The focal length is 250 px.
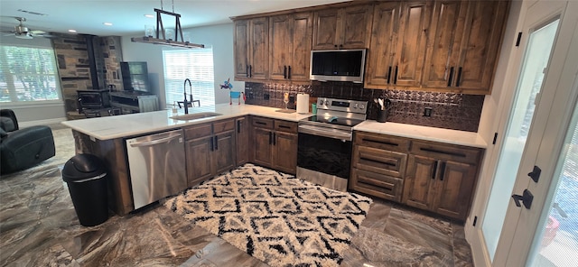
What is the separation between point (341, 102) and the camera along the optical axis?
11.5ft

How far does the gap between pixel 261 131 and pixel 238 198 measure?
1150mm

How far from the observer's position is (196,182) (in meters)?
3.17

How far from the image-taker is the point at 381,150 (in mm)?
2816

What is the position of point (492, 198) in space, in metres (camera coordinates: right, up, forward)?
(1.61, -0.52, 1.94)

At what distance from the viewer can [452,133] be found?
276cm

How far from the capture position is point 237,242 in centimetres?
220

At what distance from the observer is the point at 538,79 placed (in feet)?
4.69

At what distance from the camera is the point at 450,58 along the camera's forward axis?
259 centimetres

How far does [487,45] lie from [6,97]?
378 inches

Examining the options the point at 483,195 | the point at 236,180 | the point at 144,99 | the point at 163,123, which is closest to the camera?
the point at 483,195

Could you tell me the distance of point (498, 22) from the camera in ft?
7.68

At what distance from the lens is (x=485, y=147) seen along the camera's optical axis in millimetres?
2293

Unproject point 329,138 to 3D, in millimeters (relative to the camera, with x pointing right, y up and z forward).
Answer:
(507, -63, 3102)

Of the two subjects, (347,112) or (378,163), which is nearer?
(378,163)

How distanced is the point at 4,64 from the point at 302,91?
7.39 m

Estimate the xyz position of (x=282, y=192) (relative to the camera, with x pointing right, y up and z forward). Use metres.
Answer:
(-0.09, -0.75, 3.10)

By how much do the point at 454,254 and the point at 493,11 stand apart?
2293 millimetres

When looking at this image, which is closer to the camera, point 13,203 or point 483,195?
point 483,195

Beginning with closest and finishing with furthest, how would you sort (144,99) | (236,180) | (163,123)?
(163,123), (236,180), (144,99)

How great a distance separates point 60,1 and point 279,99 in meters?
3.34

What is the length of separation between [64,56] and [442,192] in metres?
9.22
